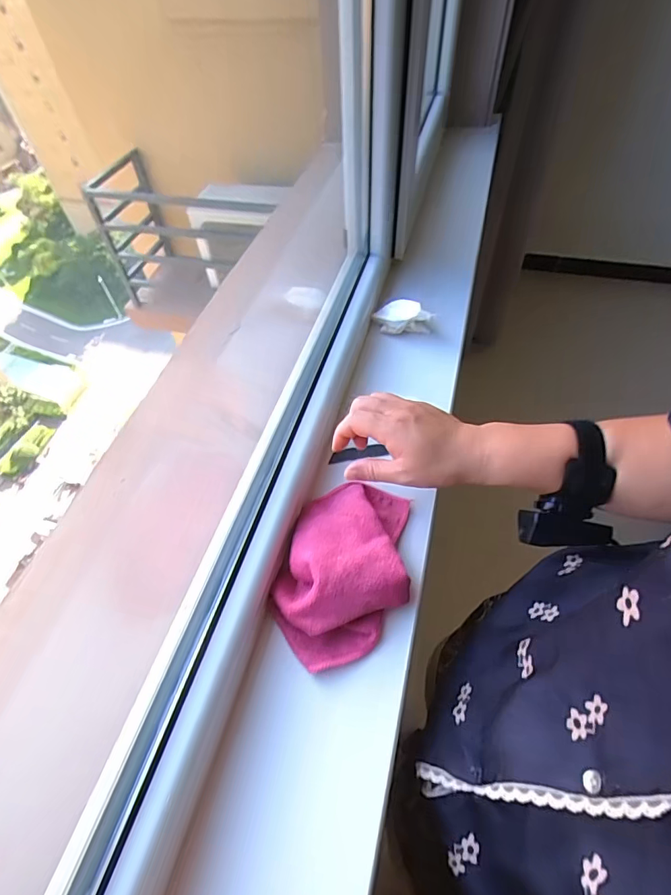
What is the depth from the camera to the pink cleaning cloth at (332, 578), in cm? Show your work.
Edges: (343, 484), (343, 666)
Real size across the view ~ 16.0 cm
Size in pixels = 666 - 484 = 182 px
Focal length ~ 440 px
Distance from the camera = focal length * real size / size in pixels = 440 * 16.0 / 182 = 38.7 cm
